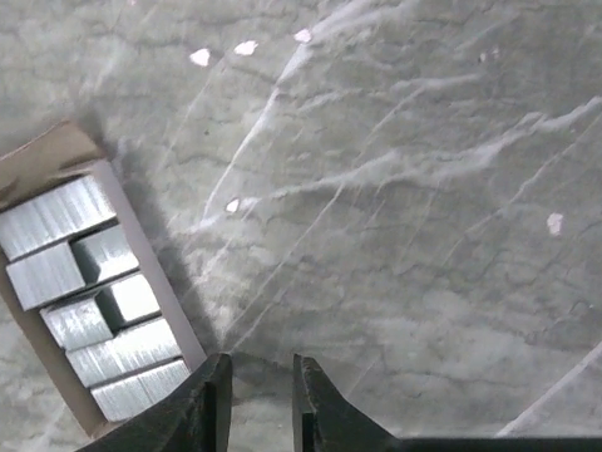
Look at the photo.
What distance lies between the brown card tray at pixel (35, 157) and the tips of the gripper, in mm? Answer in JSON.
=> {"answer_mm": 80}
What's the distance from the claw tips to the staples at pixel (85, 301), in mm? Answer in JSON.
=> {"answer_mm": 50}
